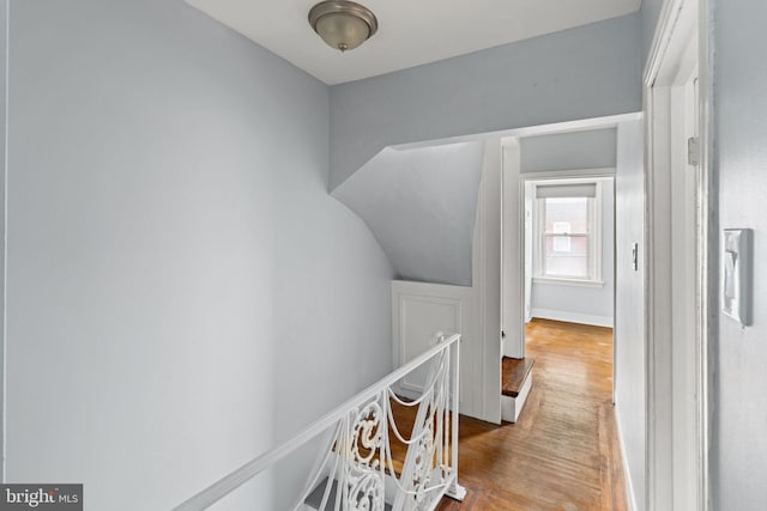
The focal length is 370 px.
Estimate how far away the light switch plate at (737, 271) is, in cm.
45.1
